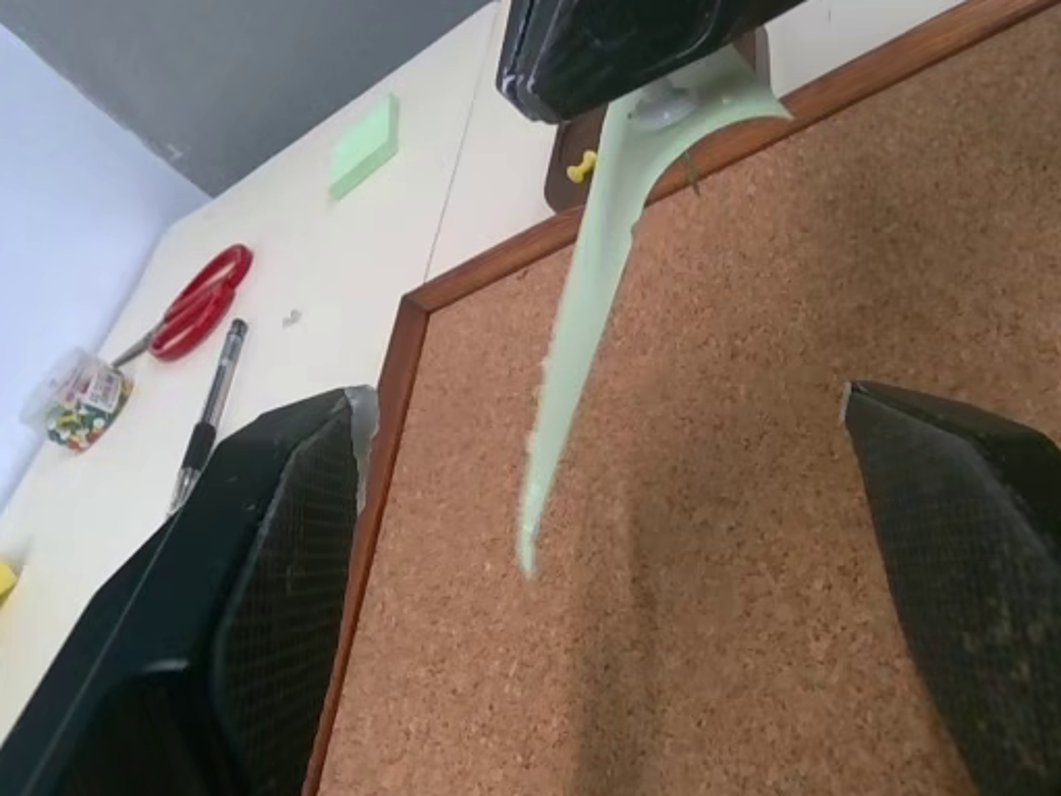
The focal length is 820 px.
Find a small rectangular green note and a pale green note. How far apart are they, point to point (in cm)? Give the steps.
Small rectangular green note: pixel (366, 146), depth ≈ 50.5 cm
Pale green note: pixel (619, 181), depth ≈ 9.6 cm
Offset in the image plane ≈ 15.3 cm
Depth offset = 50.5 - 9.6 = 40.9 cm
Distance = sqrt(offset in the image plane^2 + depth offset^2) = sqrt(15.3^2 + 40.9^2) = 43.7 cm
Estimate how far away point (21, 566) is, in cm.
46.3
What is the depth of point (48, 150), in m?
0.673
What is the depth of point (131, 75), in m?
0.703
